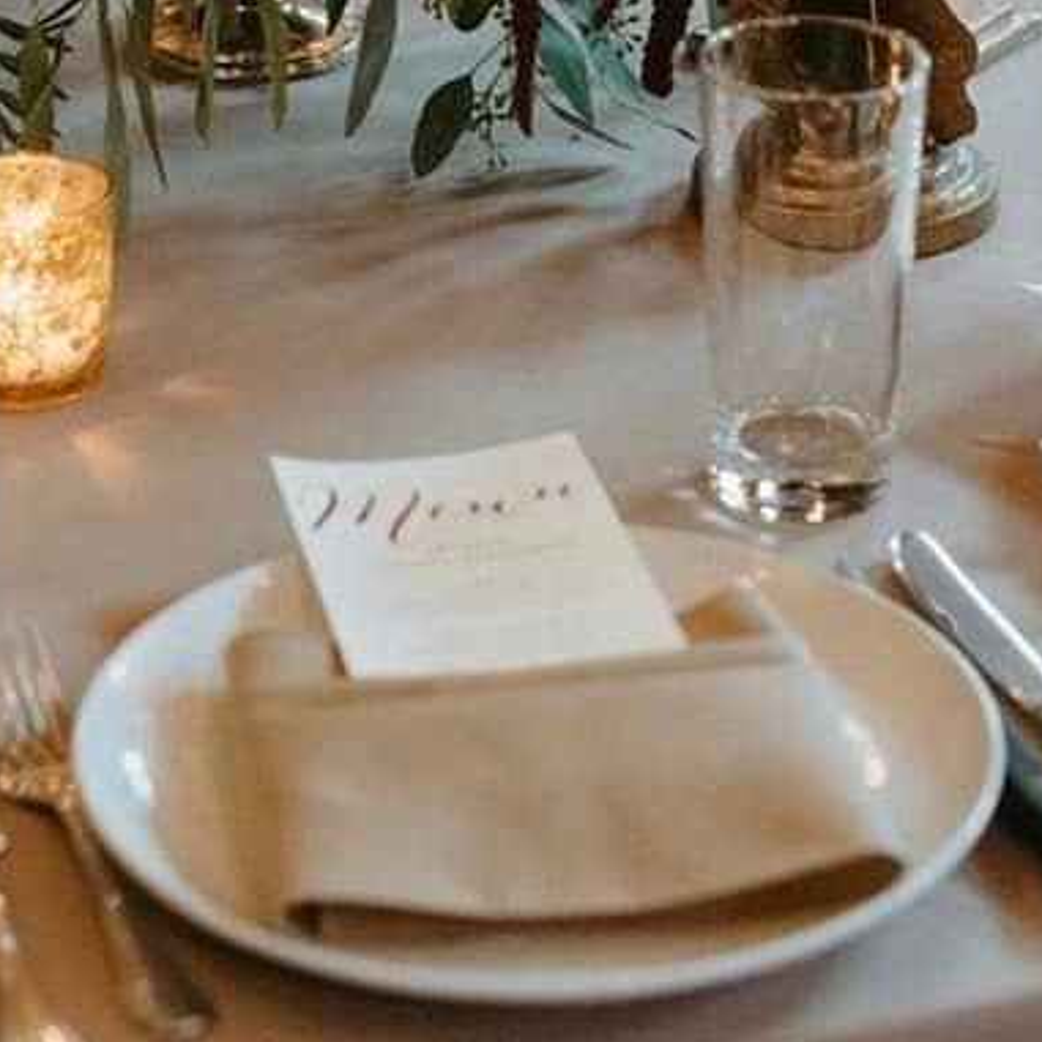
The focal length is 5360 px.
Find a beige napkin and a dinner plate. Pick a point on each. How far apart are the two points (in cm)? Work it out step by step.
Beige napkin: pixel (553, 786), depth ≈ 148.3 cm
Dinner plate: pixel (608, 964), depth ≈ 145.0 cm
Difference across the image ≈ 4.4 cm
Depth difference = 148.3 - 145.0 = 3.3 cm
Straight-line distance = √(difference across the image² + depth difference²) = √(4.4² + 3.3²) = 5.5 cm
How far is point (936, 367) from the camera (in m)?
1.78
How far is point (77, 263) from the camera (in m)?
1.75
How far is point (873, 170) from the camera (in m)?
1.66
